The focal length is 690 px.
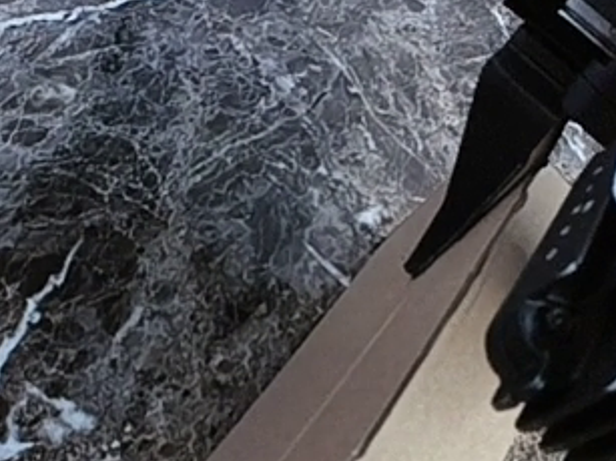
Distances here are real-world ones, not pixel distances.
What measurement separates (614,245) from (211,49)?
0.28m

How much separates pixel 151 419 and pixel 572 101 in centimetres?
17.6

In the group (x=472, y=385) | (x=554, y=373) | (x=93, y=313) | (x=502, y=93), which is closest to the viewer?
(x=554, y=373)

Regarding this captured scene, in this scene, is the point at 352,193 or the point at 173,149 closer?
the point at 173,149

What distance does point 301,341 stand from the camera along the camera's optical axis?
0.28 m

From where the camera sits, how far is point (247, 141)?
31.3 centimetres

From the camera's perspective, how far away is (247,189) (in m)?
0.30

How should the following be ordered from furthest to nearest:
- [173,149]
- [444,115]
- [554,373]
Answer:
[444,115] > [173,149] > [554,373]

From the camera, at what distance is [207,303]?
266mm

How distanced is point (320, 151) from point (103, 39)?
0.12 m

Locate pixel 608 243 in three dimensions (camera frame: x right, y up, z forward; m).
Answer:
(0.041, -0.002, 0.087)

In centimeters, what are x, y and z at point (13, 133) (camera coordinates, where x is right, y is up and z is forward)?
(-12.1, 4.1, 26.5)

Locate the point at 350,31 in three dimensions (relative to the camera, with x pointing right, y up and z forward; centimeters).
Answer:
(2.5, 11.3, 38.1)

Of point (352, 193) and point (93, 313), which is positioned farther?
point (352, 193)

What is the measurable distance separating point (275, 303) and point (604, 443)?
0.20m

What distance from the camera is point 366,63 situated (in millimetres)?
374

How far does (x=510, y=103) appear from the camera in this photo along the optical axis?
150mm

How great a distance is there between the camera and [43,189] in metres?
0.26

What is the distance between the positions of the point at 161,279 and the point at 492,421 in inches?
5.60

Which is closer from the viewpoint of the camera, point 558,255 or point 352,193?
point 558,255

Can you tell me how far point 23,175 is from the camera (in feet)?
0.85

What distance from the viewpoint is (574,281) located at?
0.09 m

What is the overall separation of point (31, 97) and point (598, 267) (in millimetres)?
255
